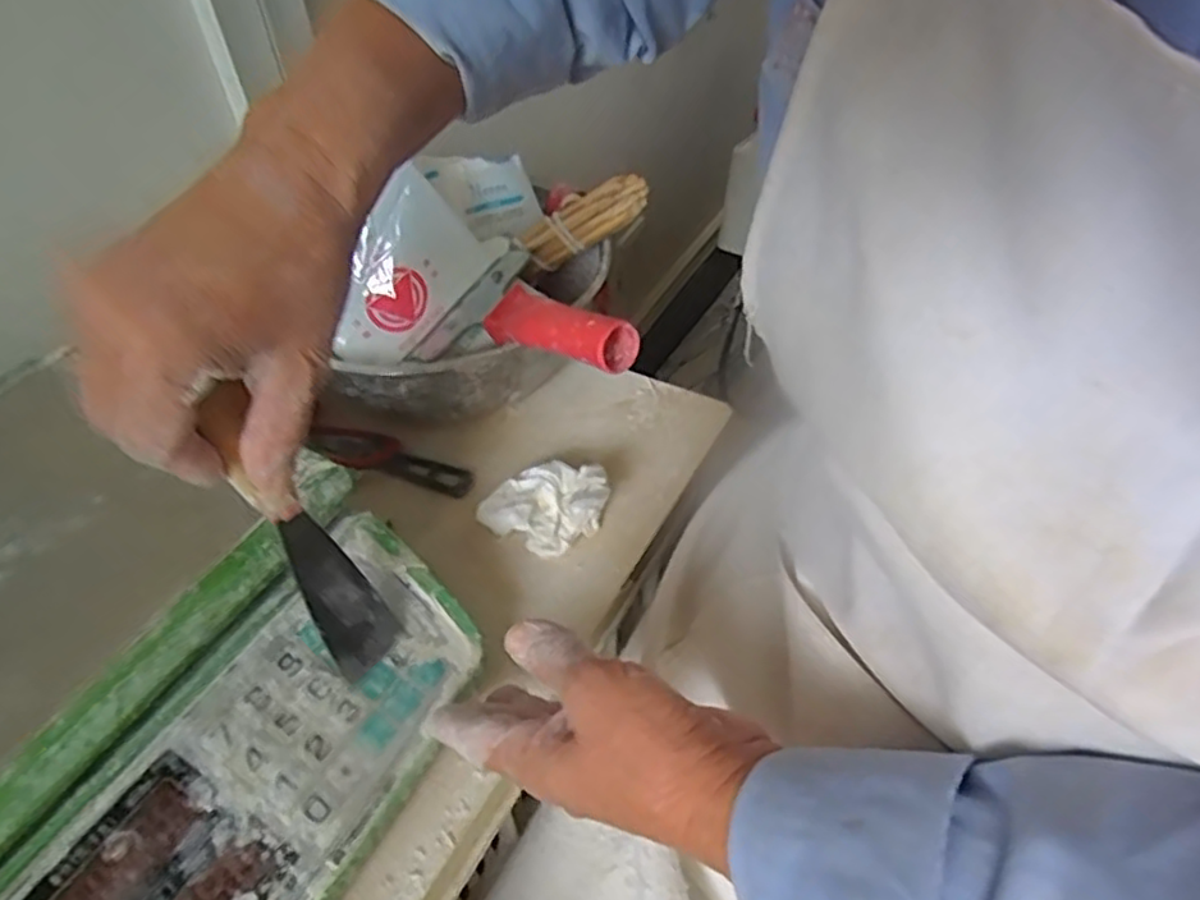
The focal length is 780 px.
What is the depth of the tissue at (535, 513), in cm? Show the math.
Edges: (477, 508), (605, 508)
Physical size: about 7.9 cm
Size in pixels = 605 - 477 = 128 px
Distance from the camera = focal length * physical size / size in pixels = 780 * 7.9 / 128 = 48.1 cm
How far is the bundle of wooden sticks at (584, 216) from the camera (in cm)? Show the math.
Edges: (526, 251), (647, 182)
Physical size: about 9.5 cm
Size in pixels = sqrt((647 - 526)^2 + (251 - 182)^2) = 139 px
Distance from the camera = focal length * physical size / size in pixels = 780 * 9.5 / 139 = 53.3 cm
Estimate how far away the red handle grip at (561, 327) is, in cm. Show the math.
Edges: (494, 307), (635, 360)
Physical size: about 8.7 cm
Size in pixels = sqrt((635 - 494)^2 + (360 - 307)^2) = 151 px
Distance from the camera = focal length * physical size / size in pixels = 780 * 8.7 / 151 = 44.9 cm
